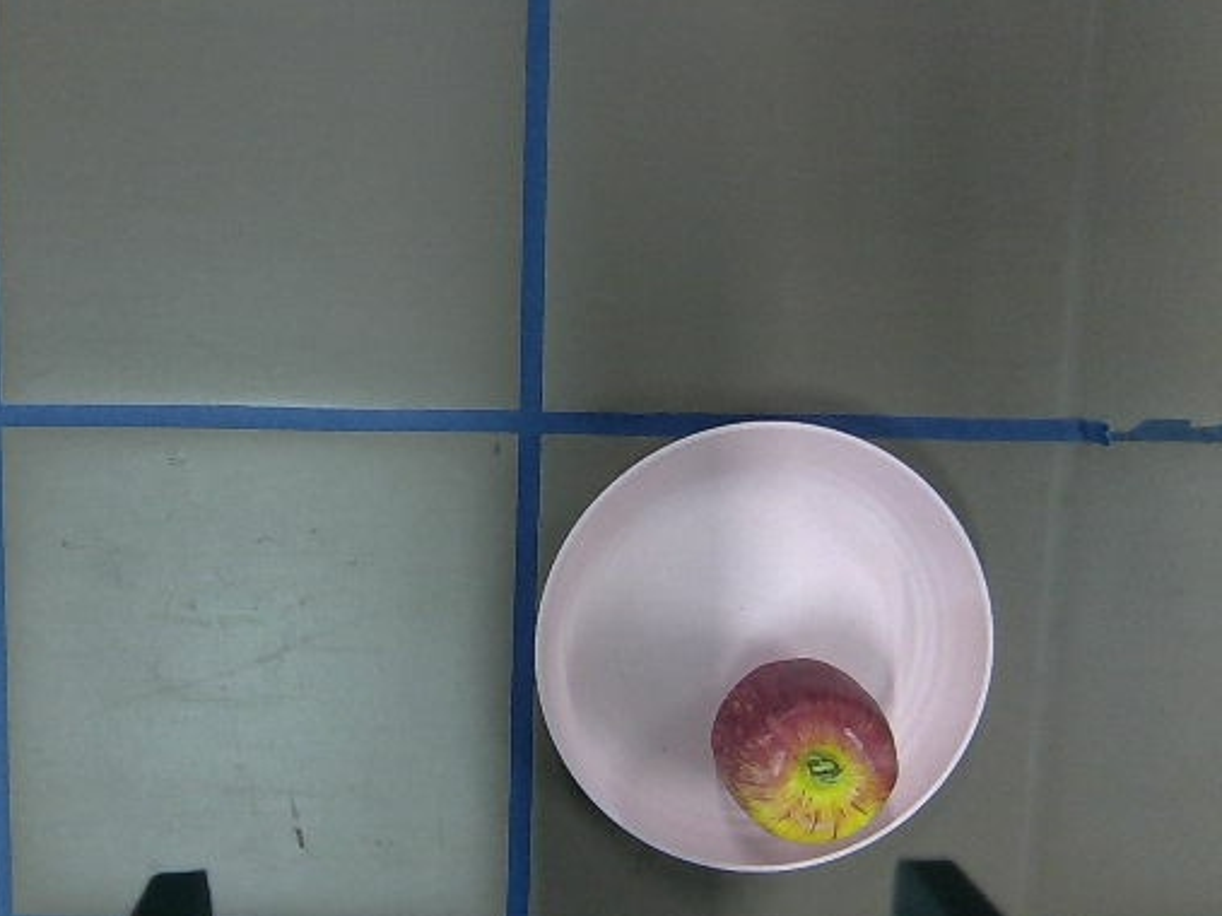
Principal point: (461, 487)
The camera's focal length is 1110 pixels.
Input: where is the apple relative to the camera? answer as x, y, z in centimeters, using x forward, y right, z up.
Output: (44.3, 13.7, -11.1)
